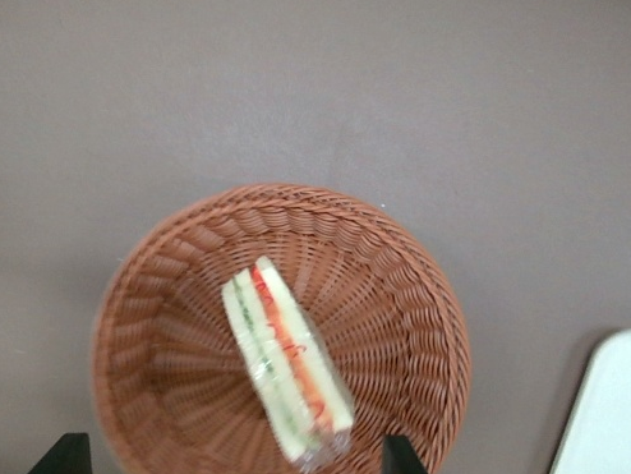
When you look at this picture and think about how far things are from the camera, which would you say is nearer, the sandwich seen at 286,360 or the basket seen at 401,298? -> the sandwich
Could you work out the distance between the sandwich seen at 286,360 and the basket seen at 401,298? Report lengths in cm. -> 12.3 cm
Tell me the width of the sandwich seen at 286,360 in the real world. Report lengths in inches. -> 2.2 in
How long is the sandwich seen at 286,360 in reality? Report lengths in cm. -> 15.4 cm
